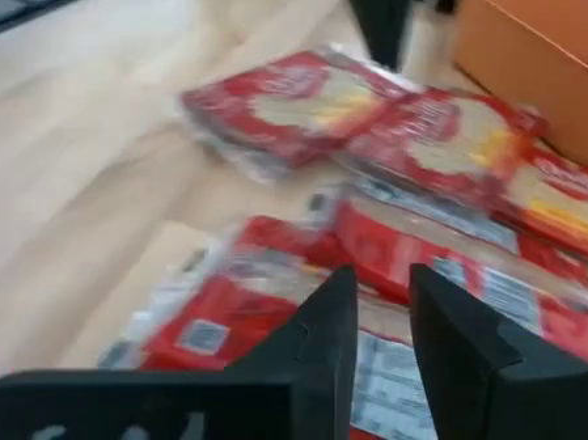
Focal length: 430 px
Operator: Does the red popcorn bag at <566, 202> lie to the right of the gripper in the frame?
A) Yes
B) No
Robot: A) Yes
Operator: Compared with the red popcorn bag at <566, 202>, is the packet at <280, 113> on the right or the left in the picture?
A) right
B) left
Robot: B) left
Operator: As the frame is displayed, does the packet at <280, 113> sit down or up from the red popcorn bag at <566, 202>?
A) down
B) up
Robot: B) up
